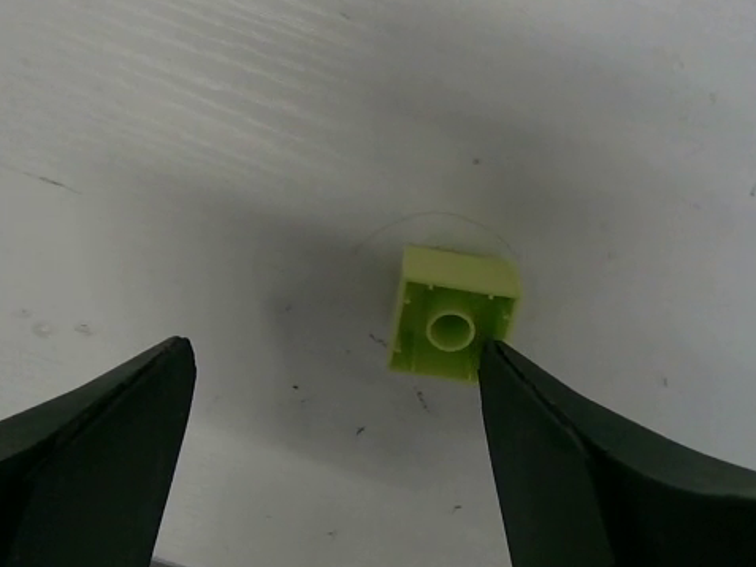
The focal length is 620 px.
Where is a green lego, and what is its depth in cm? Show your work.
Position in the image: (458, 298)
Edge pixels: (446, 378), (465, 255)
Span in pixels = √((465 − 446)² + (378 − 255)²) = 124 px
Actual span ≈ 3.5 cm
Distance from the camera = focal length × actual span ÷ span in pixels = 620 × 3.5 ÷ 124 = 17.5 cm
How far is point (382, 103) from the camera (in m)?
0.16
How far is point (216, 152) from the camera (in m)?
0.17
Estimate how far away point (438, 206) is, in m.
0.17
